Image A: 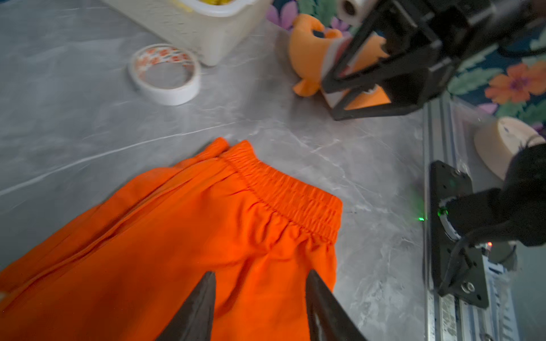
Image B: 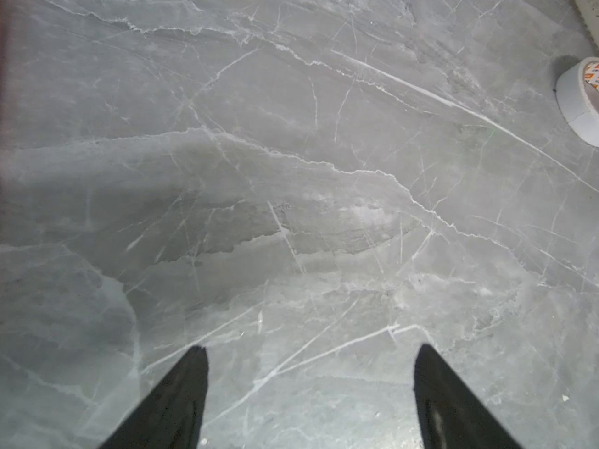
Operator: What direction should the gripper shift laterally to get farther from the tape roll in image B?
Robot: left
